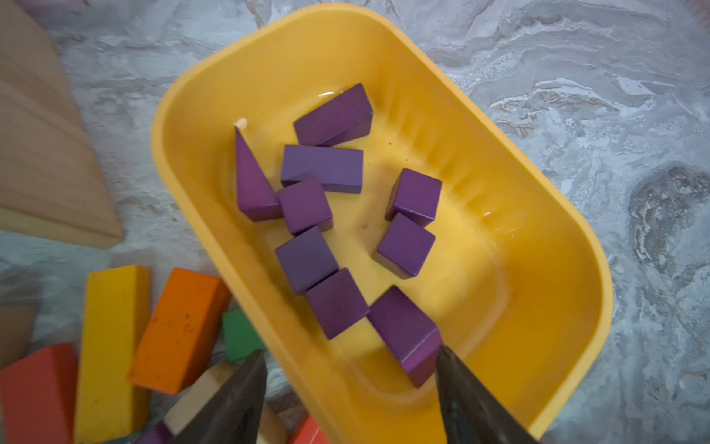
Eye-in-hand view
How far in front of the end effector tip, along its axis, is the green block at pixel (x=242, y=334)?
2in.

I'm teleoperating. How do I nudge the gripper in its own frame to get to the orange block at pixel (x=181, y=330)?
Left by 4in, down by 1in, forward by 1in.

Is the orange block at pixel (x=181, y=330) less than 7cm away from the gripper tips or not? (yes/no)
No.

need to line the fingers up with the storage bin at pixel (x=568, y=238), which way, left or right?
Right.

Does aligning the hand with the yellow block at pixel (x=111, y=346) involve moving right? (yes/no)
No.

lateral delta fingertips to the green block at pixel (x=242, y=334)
Left by 3in.

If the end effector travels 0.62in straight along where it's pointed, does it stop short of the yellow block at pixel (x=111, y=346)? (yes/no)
Yes.

